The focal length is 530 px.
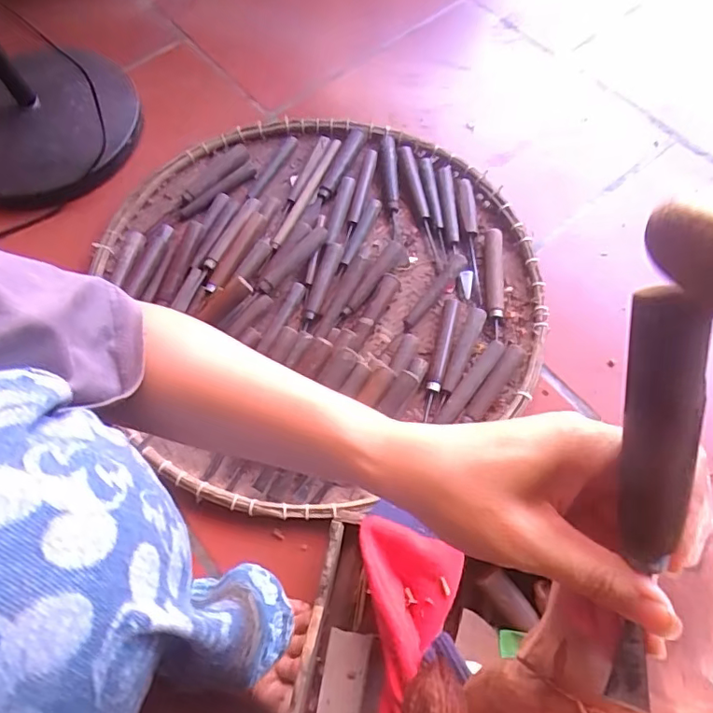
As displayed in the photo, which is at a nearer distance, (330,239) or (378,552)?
(378,552)

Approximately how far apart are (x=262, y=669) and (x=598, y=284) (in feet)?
1.806

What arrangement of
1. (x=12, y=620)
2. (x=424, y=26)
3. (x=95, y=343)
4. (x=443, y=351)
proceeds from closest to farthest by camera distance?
1. (x=12, y=620)
2. (x=95, y=343)
3. (x=443, y=351)
4. (x=424, y=26)

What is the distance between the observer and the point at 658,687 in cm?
22.0

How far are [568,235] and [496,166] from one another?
13.2 cm

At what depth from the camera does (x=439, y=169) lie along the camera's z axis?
2.176 feet

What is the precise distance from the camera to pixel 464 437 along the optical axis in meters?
0.226

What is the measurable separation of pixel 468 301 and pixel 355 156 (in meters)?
0.241

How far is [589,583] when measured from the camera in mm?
199

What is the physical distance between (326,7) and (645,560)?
34.19 inches

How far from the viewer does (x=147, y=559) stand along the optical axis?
0.170 meters

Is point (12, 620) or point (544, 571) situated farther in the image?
point (544, 571)

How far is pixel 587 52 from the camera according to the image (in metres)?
0.789

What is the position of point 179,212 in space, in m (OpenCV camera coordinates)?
(-0.223, -0.182, 0.662)

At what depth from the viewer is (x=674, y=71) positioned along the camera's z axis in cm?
97.7

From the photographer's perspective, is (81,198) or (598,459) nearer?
(598,459)

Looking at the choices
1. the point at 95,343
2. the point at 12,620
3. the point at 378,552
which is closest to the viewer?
the point at 12,620

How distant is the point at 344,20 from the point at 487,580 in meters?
0.793

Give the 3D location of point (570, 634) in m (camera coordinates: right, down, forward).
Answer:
(0.096, 0.125, 0.241)

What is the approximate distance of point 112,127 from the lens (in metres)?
0.671

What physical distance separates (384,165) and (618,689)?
0.593 m

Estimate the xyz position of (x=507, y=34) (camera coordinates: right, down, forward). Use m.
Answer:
(0.205, -0.437, 0.718)

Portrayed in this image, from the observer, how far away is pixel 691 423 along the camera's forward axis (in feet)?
0.593
